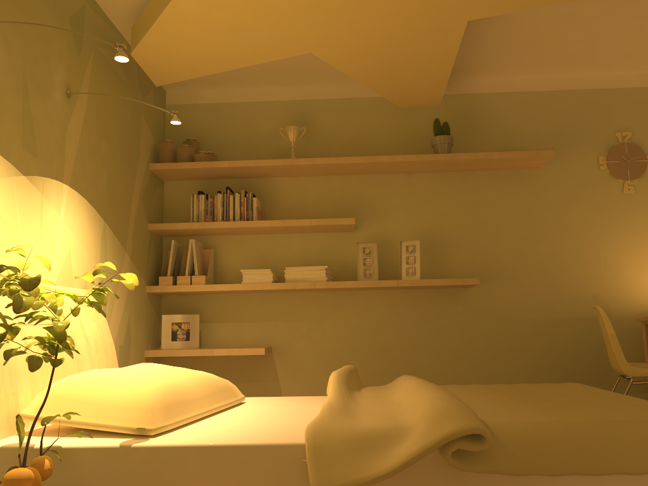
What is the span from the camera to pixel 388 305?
12.3ft

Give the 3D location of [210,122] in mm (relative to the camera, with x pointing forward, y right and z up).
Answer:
(4001, -810, 860)

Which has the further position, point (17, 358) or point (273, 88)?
point (273, 88)

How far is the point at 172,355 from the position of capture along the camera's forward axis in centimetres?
347

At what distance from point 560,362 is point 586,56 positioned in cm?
200

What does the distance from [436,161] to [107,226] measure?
79.9 inches

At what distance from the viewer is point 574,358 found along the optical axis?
3.66 metres

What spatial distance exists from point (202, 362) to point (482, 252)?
202 centimetres

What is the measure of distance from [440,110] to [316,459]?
3.00 metres

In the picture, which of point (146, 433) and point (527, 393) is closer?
point (146, 433)

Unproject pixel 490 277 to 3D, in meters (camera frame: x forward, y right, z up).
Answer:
(3.76, 1.11, -0.23)

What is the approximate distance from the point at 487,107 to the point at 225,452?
3159mm

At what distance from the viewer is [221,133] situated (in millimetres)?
3985

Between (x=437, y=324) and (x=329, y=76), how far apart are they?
6.04 ft

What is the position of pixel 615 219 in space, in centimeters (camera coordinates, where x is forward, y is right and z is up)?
(378, 196, 16)

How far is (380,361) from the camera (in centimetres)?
371

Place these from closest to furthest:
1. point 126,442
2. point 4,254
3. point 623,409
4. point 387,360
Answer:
point 126,442, point 623,409, point 4,254, point 387,360

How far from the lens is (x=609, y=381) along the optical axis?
363 cm

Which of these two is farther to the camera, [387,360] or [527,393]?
[387,360]

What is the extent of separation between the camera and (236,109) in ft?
13.1

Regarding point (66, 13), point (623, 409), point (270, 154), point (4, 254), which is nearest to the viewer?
point (623, 409)

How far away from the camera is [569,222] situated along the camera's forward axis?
3.79 meters

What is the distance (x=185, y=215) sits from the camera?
3.91m
